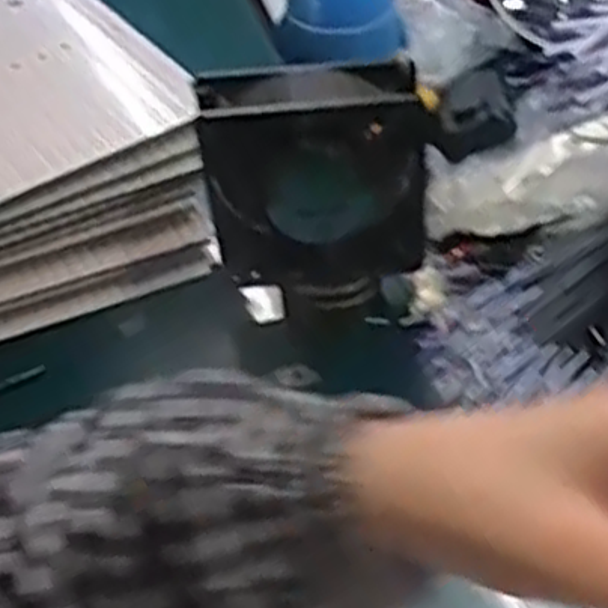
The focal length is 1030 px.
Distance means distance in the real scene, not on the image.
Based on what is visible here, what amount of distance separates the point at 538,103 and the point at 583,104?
3.3 cm

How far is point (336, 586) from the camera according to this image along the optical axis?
0.984 feet

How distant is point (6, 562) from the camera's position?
1.078 ft

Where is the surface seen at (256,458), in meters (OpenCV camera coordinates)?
(-0.013, 0.044, 0.293)

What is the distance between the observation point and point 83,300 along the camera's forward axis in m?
0.65

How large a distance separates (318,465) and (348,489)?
0.01 metres

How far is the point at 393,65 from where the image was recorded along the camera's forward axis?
0.56 metres

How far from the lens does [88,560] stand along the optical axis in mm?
320

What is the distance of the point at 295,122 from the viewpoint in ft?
1.78

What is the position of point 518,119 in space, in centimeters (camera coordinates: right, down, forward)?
(14.4, -12.2, 69.4)

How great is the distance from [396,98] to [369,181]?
1.93 inches

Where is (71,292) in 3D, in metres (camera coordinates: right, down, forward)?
(-0.141, -0.005, 0.649)

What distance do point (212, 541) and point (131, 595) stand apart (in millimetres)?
37

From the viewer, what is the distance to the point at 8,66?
676 millimetres

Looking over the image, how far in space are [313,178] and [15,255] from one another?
187mm

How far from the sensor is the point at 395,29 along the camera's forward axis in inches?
27.55

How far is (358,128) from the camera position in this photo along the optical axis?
1.804 feet
